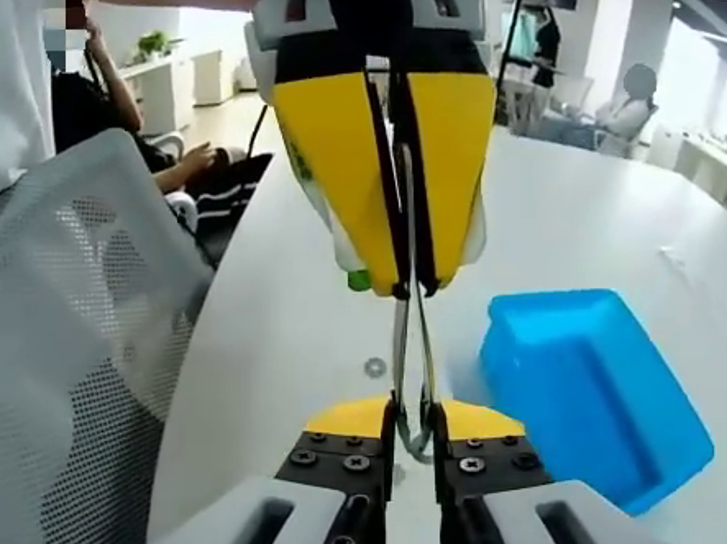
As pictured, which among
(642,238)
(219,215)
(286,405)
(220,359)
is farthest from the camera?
(219,215)

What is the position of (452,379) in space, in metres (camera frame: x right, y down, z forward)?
(0.060, 0.077, 0.231)

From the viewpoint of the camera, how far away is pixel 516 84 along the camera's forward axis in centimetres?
186.3

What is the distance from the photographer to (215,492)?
0.521ft

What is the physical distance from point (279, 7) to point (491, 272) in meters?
0.299

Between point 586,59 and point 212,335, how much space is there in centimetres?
467.2

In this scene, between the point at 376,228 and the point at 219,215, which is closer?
the point at 376,228

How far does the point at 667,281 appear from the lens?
12.61 inches

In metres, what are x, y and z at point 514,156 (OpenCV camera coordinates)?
(0.289, -0.224, 0.600)

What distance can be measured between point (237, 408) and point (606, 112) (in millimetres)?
2592

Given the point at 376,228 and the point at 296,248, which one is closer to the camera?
the point at 376,228

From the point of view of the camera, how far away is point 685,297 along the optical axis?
0.967 feet

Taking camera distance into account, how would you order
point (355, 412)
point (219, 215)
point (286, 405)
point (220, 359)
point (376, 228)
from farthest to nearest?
point (219, 215)
point (220, 359)
point (286, 405)
point (355, 412)
point (376, 228)

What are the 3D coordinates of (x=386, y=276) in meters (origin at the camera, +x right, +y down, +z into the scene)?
(0.005, 0.001, 0.071)

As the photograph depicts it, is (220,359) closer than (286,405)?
No

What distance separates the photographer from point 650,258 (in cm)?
35.7

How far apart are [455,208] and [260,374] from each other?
7.89 inches

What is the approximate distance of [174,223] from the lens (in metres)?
0.265

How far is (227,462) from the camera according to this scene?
0.175 m

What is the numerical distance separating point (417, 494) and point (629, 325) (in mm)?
196

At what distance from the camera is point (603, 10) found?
246.8 centimetres

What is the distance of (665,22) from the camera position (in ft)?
6.643

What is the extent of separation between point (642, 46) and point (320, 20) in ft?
14.824
